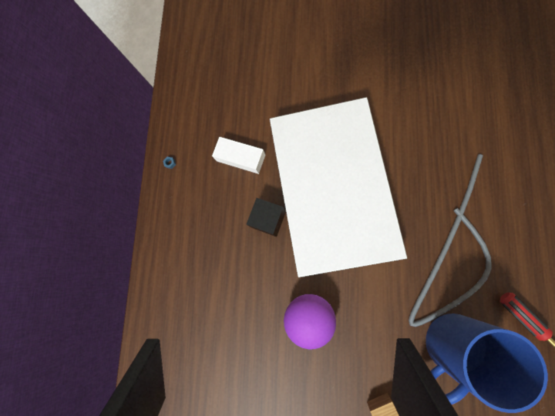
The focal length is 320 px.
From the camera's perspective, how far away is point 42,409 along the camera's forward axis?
62.5 centimetres

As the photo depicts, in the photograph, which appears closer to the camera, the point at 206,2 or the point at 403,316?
the point at 403,316

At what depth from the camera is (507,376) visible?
355 mm

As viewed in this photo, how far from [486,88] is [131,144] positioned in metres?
0.825

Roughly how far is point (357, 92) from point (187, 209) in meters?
0.318

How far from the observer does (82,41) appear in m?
0.706

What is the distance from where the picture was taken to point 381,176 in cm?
42.5

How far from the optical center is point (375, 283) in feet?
1.467

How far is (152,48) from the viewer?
4.587ft

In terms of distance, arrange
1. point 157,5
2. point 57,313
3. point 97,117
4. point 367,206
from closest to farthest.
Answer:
point 367,206 → point 57,313 → point 97,117 → point 157,5

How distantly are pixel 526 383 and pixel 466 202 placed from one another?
22.0cm

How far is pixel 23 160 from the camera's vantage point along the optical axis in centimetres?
57.2

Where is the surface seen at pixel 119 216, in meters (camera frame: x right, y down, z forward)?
(-0.414, 0.023, 0.848)

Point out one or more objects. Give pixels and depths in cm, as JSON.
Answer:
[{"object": "ball", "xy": [310, 321], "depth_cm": 38.5}, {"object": "mug", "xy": [489, 363], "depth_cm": 39.6}, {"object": "screwdriver", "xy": [527, 317], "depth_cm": 39.8}, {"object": "cube", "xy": [382, 406], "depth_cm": 39.2}, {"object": "box", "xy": [335, 189], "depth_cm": 42.9}, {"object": "block", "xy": [266, 217], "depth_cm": 44.2}]

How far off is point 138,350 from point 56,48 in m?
0.592

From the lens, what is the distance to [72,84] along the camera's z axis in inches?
26.80

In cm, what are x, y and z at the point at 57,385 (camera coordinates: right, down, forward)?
(-44.7, 36.0, 65.9)

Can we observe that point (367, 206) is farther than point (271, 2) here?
No
